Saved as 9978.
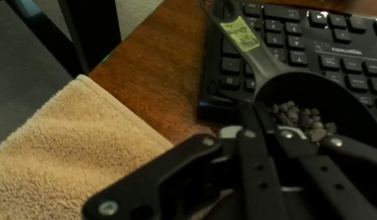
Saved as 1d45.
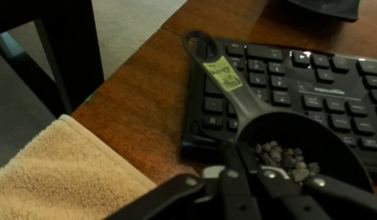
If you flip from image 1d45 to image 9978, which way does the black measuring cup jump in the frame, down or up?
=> up
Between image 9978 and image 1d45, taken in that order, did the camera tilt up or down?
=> up
